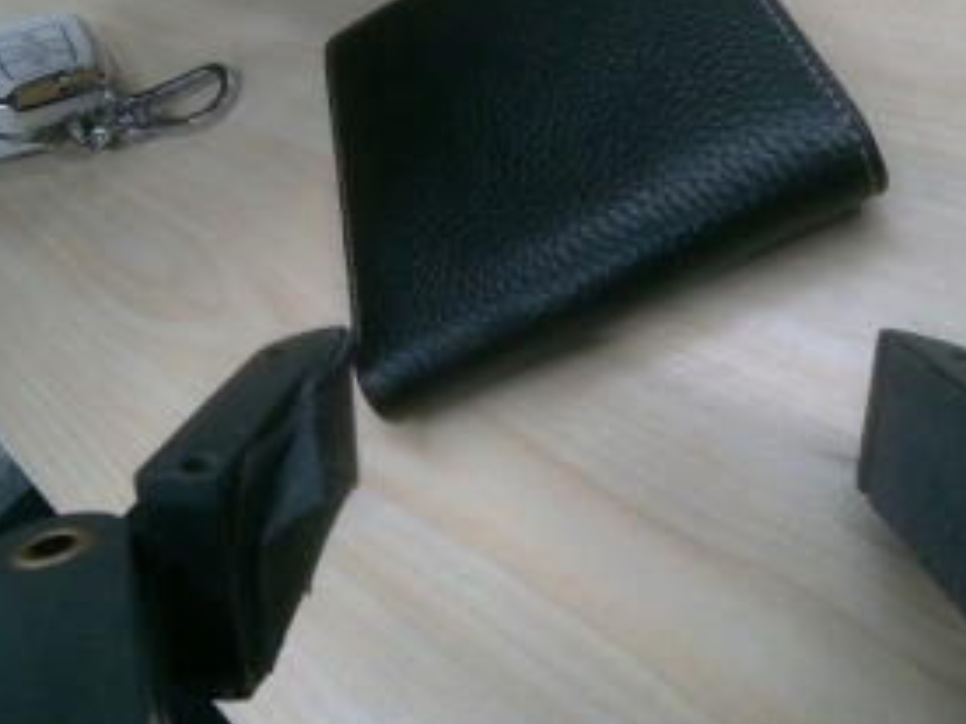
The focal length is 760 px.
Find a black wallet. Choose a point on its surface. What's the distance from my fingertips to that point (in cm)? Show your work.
Where the fingertips would meet: pixel (597, 365), depth ≈ 11.2 cm
Black wallet: pixel (603, 131), depth ≈ 14.3 cm
Ahead = object depth - fingertip depth = 14.3 - 11.2 = 3.1 cm
Right of the fingertips ≈ 0.4 cm
Down from the fingertips ≈ -4.2 cm
Straight-line distance = sqrt(ahead^2 + right^2 + down^2) = sqrt(3.1^2 + 0.4^2 + (-4.2)^2) = 5.2 cm
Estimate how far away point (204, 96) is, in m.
0.236
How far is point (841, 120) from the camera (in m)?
0.123
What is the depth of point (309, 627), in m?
0.147
